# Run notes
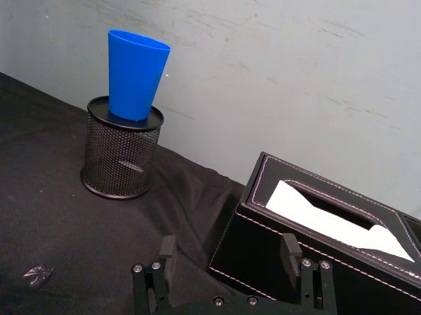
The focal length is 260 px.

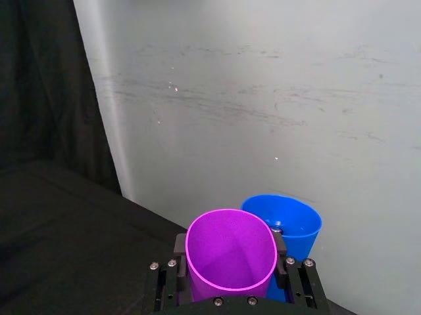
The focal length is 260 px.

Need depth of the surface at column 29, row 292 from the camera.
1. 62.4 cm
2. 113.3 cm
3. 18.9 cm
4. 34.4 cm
4
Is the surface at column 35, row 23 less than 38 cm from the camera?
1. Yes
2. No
2
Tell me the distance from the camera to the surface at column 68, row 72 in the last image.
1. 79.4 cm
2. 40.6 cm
1
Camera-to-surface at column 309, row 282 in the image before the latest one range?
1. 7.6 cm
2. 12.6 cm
2
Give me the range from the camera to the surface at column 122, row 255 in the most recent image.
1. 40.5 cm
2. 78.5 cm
1
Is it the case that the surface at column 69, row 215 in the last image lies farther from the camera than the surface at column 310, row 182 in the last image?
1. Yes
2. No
2
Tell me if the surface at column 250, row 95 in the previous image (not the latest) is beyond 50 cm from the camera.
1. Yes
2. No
1
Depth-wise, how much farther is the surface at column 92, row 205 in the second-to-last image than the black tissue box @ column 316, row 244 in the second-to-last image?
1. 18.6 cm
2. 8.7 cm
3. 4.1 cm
2
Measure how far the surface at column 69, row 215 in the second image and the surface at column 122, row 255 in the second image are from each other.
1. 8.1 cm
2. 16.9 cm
2
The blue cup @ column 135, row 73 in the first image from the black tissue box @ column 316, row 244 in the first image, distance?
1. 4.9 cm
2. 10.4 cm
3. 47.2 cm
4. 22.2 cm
4
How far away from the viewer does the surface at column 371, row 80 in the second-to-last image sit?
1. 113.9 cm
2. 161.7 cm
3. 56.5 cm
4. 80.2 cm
3
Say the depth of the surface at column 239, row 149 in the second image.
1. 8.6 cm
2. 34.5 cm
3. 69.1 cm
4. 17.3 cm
3
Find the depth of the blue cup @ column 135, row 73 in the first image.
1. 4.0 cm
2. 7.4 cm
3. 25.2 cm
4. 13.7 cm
3
